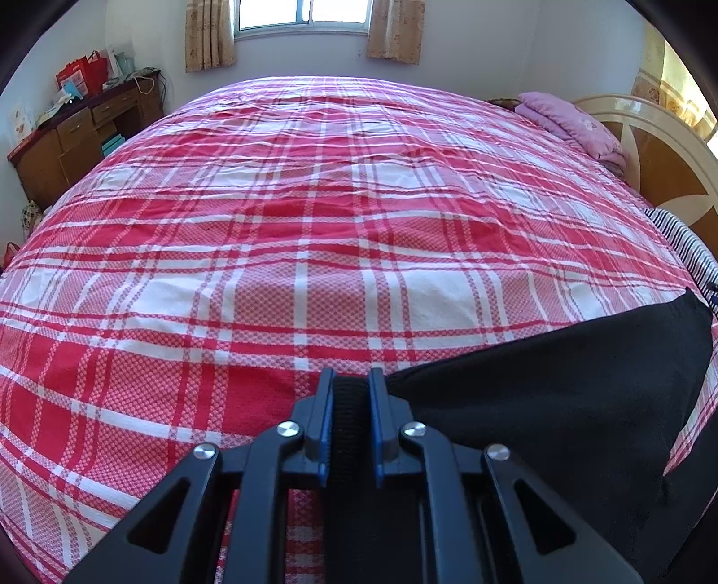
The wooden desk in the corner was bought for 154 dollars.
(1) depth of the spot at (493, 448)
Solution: 6.2 cm.
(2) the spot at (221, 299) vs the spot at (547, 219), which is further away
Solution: The spot at (547, 219).
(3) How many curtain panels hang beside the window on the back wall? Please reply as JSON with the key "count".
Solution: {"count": 2}
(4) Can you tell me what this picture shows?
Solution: A dark gripper is holding or touching a piece of black cloth on a bed covered with a red and white plaid sheet, in a bedroom with a desk and a window in the background.
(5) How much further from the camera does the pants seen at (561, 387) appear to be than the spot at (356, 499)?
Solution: 2.8 cm.
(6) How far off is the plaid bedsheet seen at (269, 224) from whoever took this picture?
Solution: 18.3 cm.
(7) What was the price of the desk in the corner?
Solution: 154 dollars
